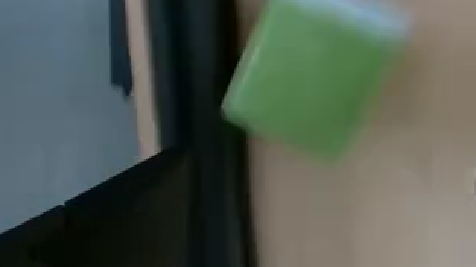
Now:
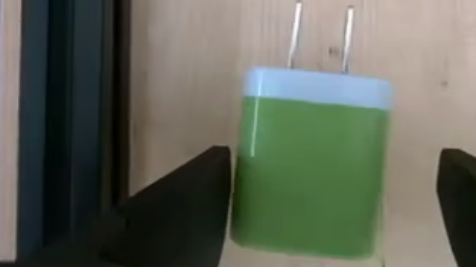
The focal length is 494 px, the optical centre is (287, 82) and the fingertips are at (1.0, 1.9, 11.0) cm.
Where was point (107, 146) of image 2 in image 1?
[220, 42]
